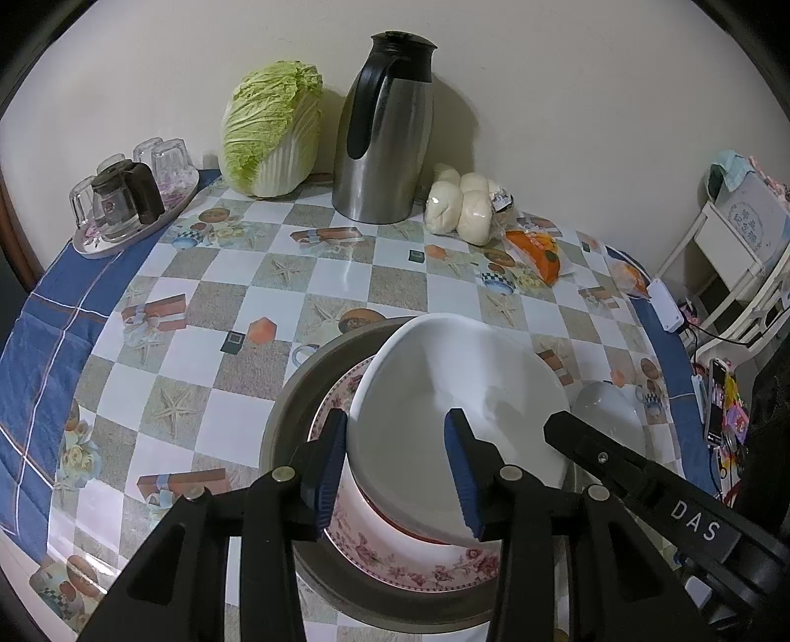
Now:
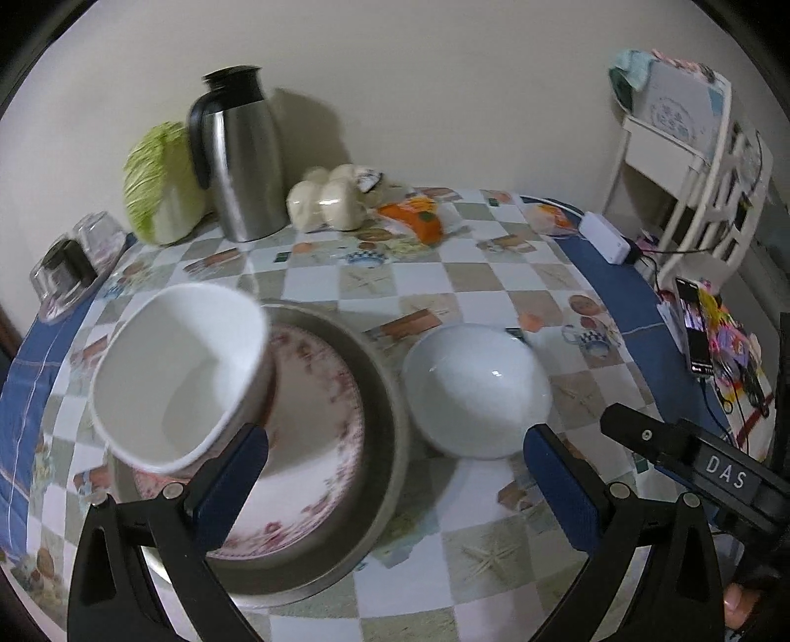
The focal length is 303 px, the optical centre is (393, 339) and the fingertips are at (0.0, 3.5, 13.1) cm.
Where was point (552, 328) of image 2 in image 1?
[630, 386]
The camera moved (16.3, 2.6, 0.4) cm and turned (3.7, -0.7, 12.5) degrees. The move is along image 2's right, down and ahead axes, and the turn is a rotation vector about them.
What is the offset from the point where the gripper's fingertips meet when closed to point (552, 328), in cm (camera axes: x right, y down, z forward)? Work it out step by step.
Same point in image 1: (630, 386)
Lens distortion: too large to triangulate
Depth by eye ~ 31.8 cm
Right of the camera ~ 18.4 cm
Down from the camera ~ -1.2 cm
From the fingertips = (right, down, depth) - fingertips = (18.4, -1.2, 31.8) - (0.0, 3.5, 13.1) = (18.4, -4.7, 18.7) cm
Is that point where the fingertips would close? no
